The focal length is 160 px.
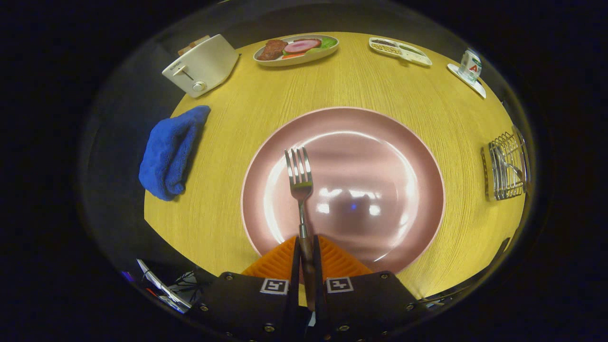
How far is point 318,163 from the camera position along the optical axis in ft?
0.484

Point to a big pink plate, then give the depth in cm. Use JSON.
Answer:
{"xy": [380, 156], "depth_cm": 13.6}

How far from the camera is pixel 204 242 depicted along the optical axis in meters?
0.160

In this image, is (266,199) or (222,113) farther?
(222,113)

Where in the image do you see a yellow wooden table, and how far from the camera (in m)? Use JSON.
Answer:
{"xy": [380, 90], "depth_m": 0.165}

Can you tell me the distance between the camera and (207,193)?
0.176 m

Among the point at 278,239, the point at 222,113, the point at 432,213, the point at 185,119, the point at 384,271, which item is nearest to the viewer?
the point at 384,271

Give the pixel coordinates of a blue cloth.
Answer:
(170,152)

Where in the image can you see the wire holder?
[507,166]

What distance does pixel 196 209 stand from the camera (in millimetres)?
176

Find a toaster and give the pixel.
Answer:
(202, 63)

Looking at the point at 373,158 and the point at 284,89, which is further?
the point at 284,89

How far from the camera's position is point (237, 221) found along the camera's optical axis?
15.8 centimetres

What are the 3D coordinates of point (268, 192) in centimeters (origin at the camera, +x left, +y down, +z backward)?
(3.9, 1.7, -14.9)

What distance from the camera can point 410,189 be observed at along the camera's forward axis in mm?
122

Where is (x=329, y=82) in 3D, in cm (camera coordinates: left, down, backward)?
(-3.0, -15.6, -18.4)

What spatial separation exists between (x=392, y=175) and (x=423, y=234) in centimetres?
7.1

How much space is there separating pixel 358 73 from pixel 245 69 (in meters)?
0.251

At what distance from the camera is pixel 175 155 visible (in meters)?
0.164

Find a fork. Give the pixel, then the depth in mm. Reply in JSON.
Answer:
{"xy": [299, 178], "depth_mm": 146}

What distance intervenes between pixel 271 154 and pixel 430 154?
0.150m

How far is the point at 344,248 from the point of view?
12.6 cm

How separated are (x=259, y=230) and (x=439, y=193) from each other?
170mm
